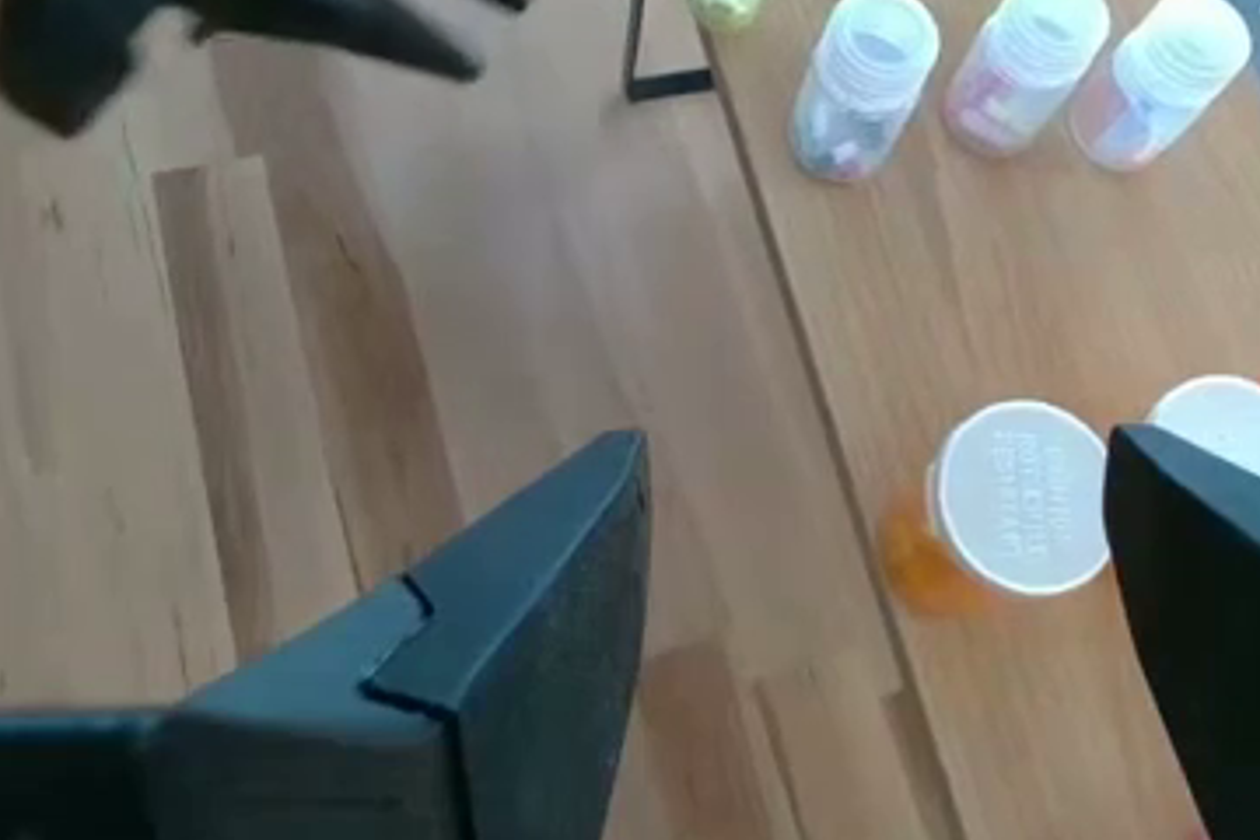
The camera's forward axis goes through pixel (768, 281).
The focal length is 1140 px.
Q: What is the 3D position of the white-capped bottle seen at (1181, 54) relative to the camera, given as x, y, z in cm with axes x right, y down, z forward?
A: (11.7, -6.6, 33.8)
